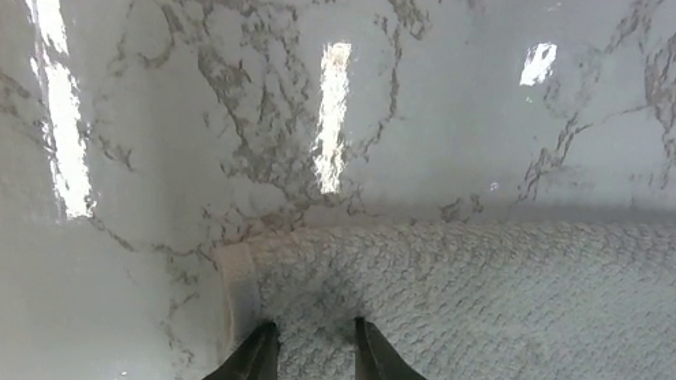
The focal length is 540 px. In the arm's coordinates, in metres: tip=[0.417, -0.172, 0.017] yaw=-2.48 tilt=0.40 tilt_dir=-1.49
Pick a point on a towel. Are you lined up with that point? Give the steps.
Towel: pixel (561, 328)
Going straight down, the gripper lands at: (313, 334)
Gap right in the picture ~ 0.081 m
Gap up in the picture ~ -0.011 m
Picture right, in the arm's axes = (cos(yaw), sin(yaw)) = (cos(-2.48), sin(-2.48)) = (-0.789, -0.614)
Picture up, in the arm's axes = (-sin(yaw), cos(yaw)) = (0.614, -0.789)
Move = gap right * picture right + gap up * picture up = 0.081 * (-0.789, -0.614) + (-0.011) * (0.614, -0.789) = (-0.071, -0.041) m
New position = tip + move = (0.417, -0.172) + (-0.071, -0.041) = (0.346, -0.213) m
Length of the move = sqrt((-0.071)**2 + (-0.041)**2) = 0.082 m
Lined up (within 0.02 m)? 0.082 >= 0.02, so no
